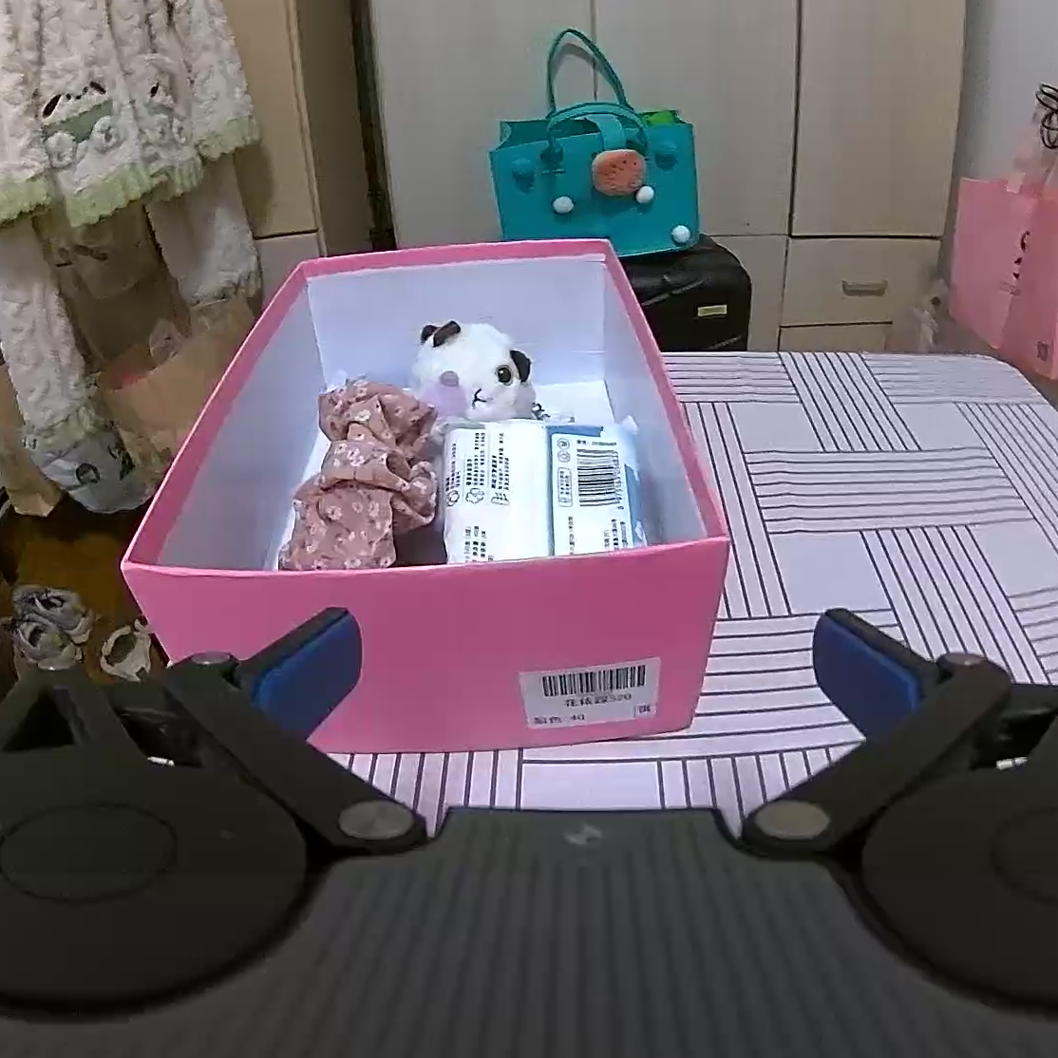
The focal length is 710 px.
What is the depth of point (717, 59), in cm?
104.0
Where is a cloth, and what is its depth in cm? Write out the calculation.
Position in the image: (371, 491)
Endpoints: (319, 472), (435, 502)
Span in pixels = √((435 - 319)² + (502 - 472)²) = 120 px
Actual span ≈ 5.0 cm
Distance = focal length × actual span / span in pixels = 710 × 5.0 / 120 = 29.6 cm
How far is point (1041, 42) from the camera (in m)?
0.838
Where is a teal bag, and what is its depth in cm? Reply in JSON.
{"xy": [604, 169], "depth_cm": 93.9}
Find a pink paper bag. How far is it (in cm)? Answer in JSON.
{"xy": [1021, 264], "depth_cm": 91.7}
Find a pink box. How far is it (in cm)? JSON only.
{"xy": [462, 645], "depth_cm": 22.6}
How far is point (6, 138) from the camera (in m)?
0.587
